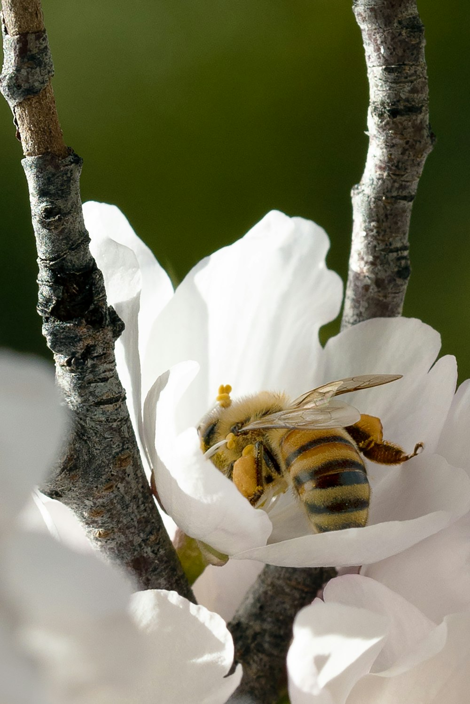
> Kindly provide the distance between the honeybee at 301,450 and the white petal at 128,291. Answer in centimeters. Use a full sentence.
The distance of the honeybee at 301,450 from the white petal at 128,291 is about 1.4 centimetres.
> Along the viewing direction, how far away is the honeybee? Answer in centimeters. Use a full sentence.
The depth of the honeybee is 6.9 centimetres.
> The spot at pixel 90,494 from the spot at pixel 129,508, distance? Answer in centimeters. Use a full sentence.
The spot at pixel 90,494 and the spot at pixel 129,508 sit about 0.3 centimetres from each other.
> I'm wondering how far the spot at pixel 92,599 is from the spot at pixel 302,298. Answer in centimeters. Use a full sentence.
The Euclidean distance from the spot at pixel 302,298 to the spot at pixel 92,599 measures 2.8 centimetres.
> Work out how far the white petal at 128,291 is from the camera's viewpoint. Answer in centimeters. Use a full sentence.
The camera is separated from the white petal at 128,291 by 6.5 centimetres.
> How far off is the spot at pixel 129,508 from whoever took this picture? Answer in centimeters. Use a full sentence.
From the viewpoint of this photo, the spot at pixel 129,508 is 6.1 centimetres away.
